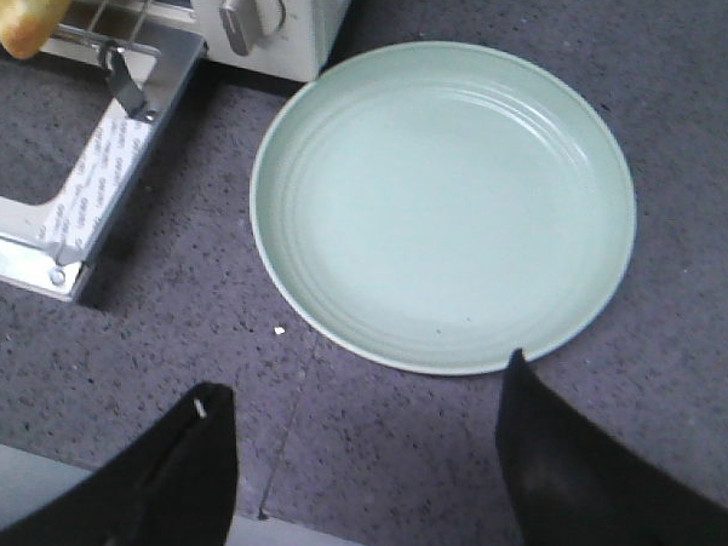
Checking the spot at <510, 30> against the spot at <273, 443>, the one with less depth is the spot at <273, 443>.
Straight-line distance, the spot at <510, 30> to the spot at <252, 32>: 18 cm.
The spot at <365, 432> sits 29 cm from the camera.
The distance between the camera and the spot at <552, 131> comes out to 34 cm.
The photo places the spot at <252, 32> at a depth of 29 cm.
